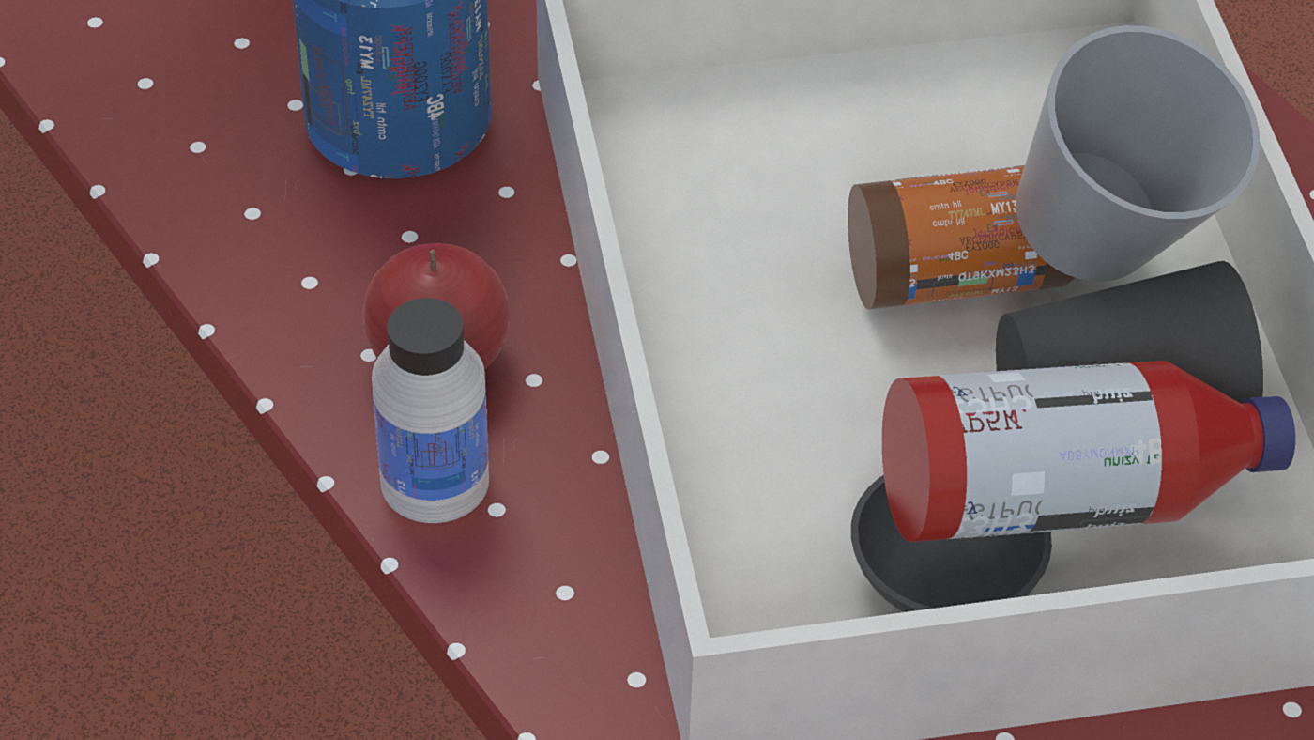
the spot at pixel (1240,35) depth ... 2.42 m
depth to the spot at pixel (310,52) ... 1.30 m
sensor-to-spot at pixel (804,41) distance ... 1.39 m
nearer of the spot at pixel (538,162) and the spot at pixel (1092,695) ... the spot at pixel (1092,695)
